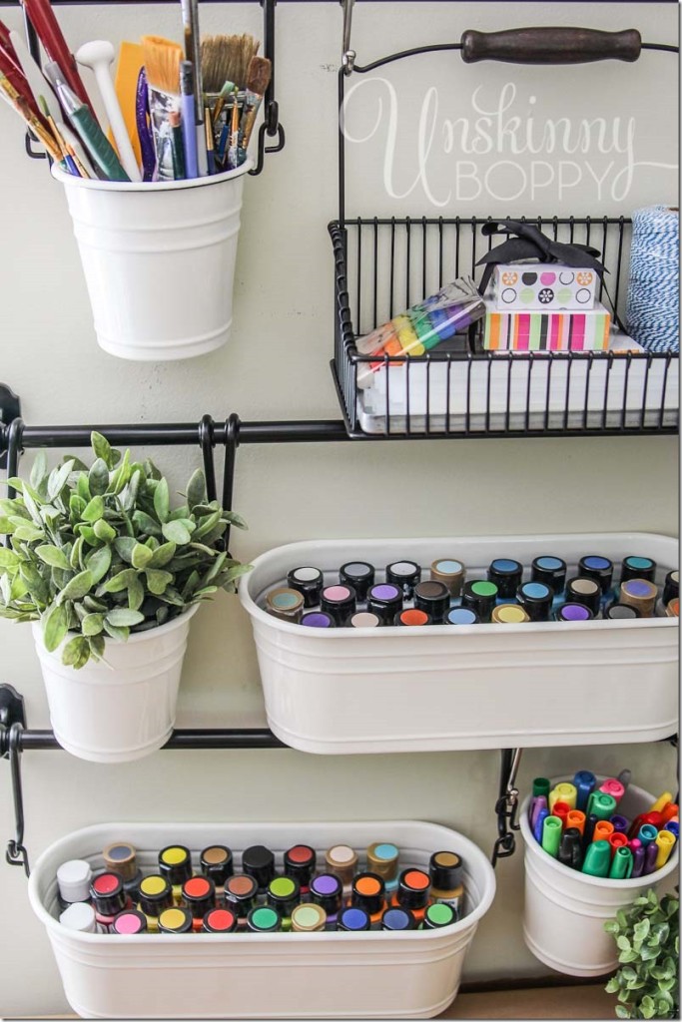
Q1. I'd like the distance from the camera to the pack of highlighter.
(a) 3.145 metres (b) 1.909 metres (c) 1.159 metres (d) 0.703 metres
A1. (c) 1.159 metres

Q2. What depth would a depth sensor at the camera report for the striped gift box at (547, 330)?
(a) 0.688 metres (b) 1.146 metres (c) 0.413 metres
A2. (b) 1.146 metres

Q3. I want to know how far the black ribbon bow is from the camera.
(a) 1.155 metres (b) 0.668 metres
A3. (a) 1.155 metres

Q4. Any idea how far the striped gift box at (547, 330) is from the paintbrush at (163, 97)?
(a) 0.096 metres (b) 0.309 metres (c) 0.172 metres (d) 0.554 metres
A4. (b) 0.309 metres

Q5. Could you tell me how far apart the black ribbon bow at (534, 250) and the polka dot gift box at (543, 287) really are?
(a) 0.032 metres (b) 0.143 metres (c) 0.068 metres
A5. (a) 0.032 metres

